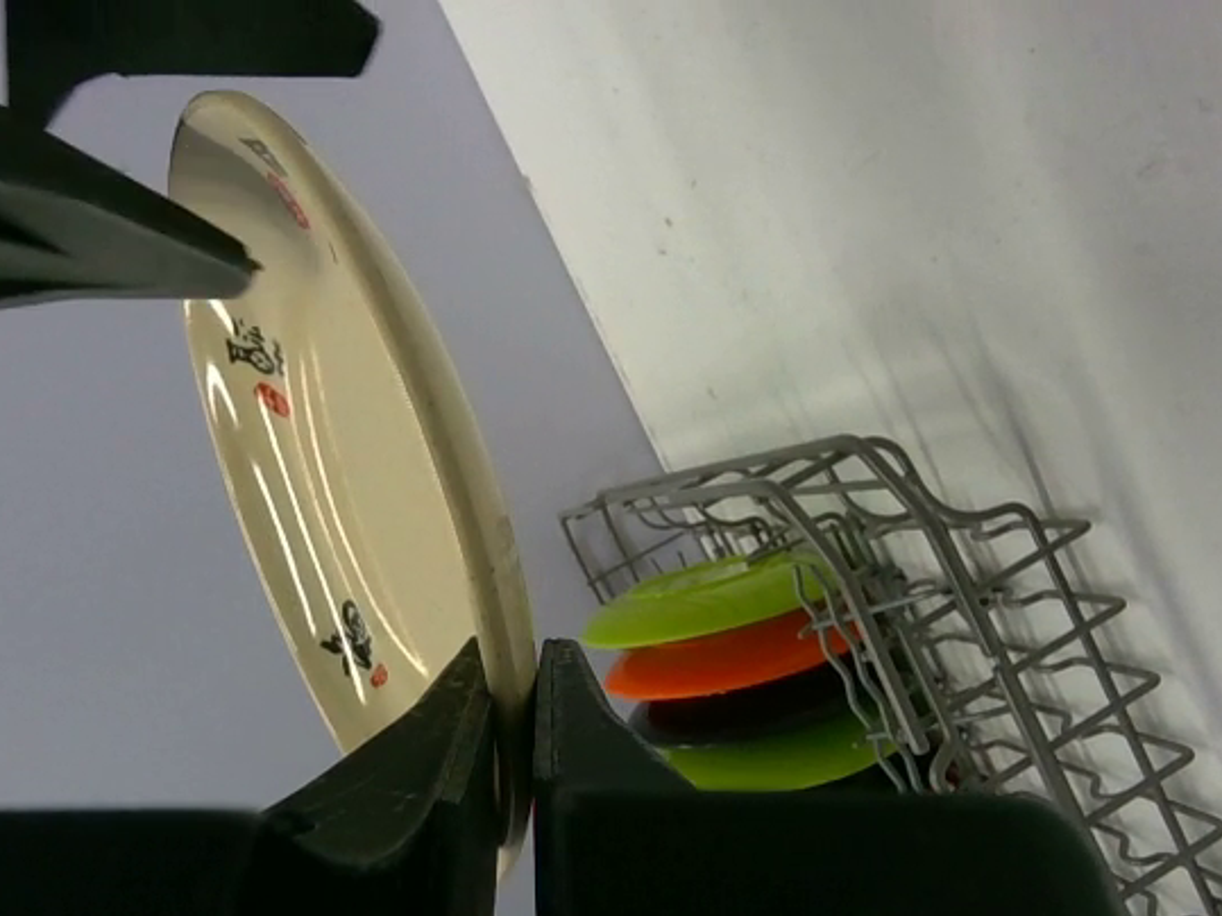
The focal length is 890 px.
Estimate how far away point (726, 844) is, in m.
0.033
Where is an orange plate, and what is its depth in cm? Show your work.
Position in the image: (765, 651)
Opposite edges: (707, 636), (720, 691)
Size in pixels = sqrt((720 - 707)^2 + (691 - 636)^2) = 57 px
Actual size: about 2.7 cm
Distance from the camera = focal length * actual size / size in pixels = 890 * 2.7 / 57 = 42.2 cm
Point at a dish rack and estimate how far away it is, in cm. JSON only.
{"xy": [1057, 715], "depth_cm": 35.3}
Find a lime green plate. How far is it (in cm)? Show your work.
Position in the image: (719, 595)
Opposite edges: (583, 632), (826, 566)
Size in pixels = sqrt((826 - 583)^2 + (632 - 566)^2) = 252 px
Actual size: about 12.6 cm
Distance from the camera = focal length * actual size / size in pixels = 890 * 12.6 / 252 = 44.5 cm
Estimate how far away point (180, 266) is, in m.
0.153
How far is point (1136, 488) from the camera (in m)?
0.266
